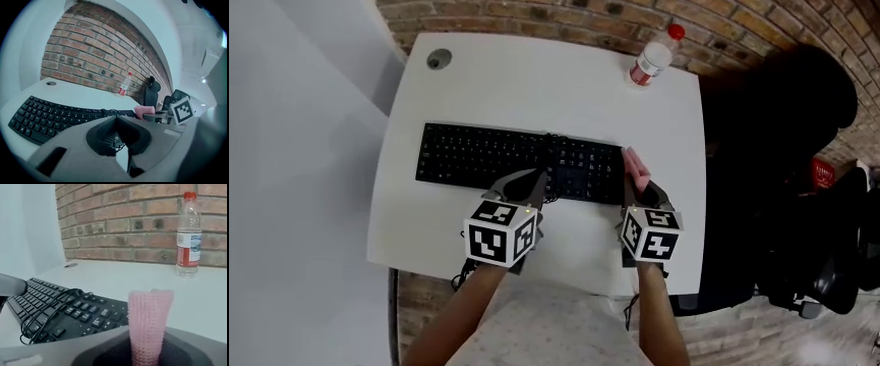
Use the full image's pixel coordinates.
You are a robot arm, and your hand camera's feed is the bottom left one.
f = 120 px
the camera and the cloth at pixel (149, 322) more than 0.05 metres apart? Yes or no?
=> Yes
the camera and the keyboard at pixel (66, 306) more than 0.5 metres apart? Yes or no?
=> No
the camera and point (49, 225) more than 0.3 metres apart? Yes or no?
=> Yes
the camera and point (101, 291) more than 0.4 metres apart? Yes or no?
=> No
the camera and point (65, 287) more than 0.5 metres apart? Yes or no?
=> No
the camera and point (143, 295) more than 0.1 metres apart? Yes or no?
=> No
